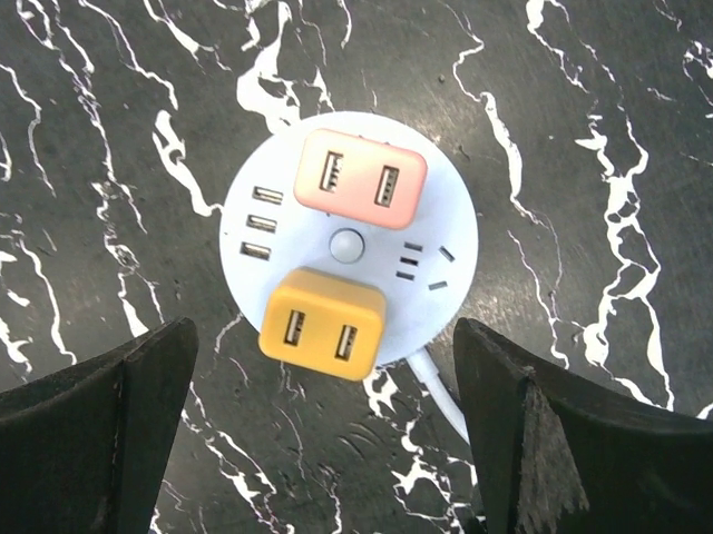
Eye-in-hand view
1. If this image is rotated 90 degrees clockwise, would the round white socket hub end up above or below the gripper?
below
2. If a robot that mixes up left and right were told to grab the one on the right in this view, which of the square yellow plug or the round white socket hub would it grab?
the square yellow plug
